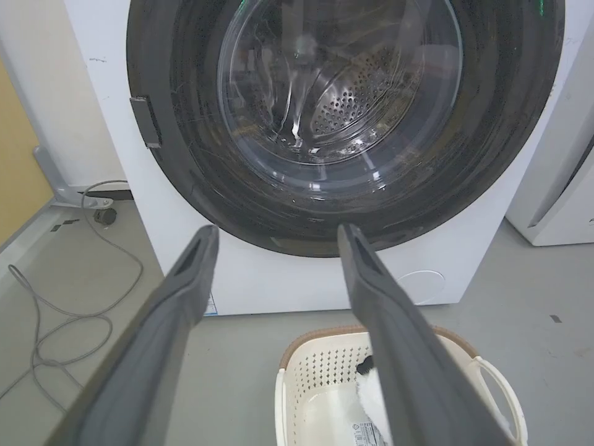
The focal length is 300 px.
Seen from the camera, the spot at (419, 284) lies at a depth of 62.4cm.
The spot at (515, 419) appears at a camera distance of 37.2cm.
From the camera's viewpoint, the closer of the spot at (46, 171) and the spot at (512, 61) is the spot at (512, 61).
Measured from the camera, the farther of the spot at (206, 329) and the spot at (156, 226) is the spot at (206, 329).
The direct distance between the spot at (206, 329) and the spot at (469, 131) works out to 60.9cm.
The distance from the camera to the spot at (469, 131) comes out to 38.9cm.
